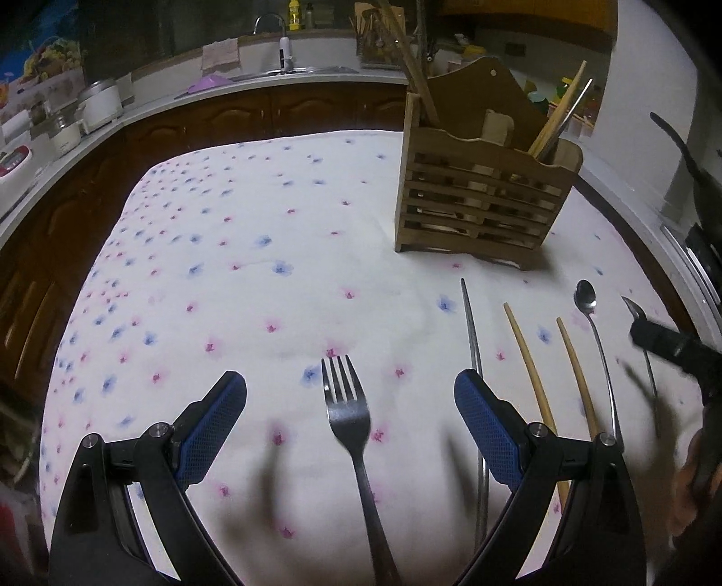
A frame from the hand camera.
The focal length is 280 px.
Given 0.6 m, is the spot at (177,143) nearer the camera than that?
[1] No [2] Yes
1
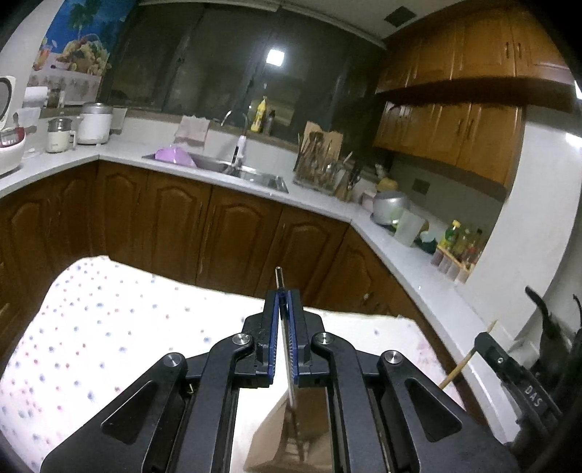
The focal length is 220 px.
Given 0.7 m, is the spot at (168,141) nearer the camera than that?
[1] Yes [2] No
2
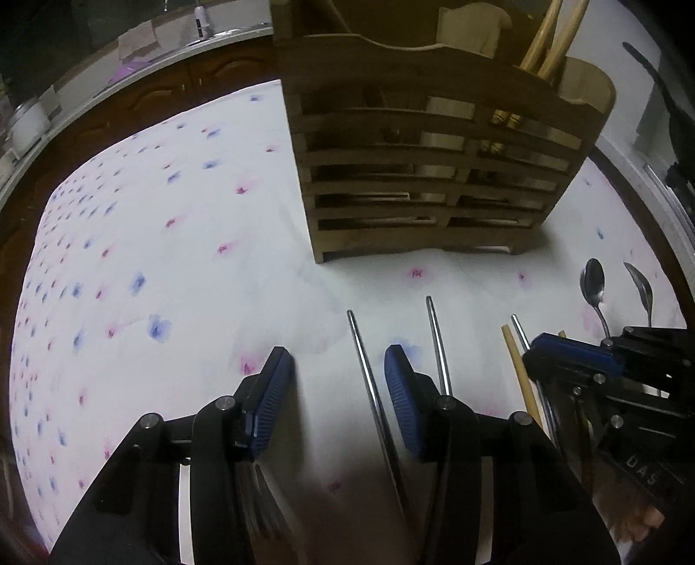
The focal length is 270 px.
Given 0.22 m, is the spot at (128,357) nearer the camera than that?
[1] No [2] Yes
2
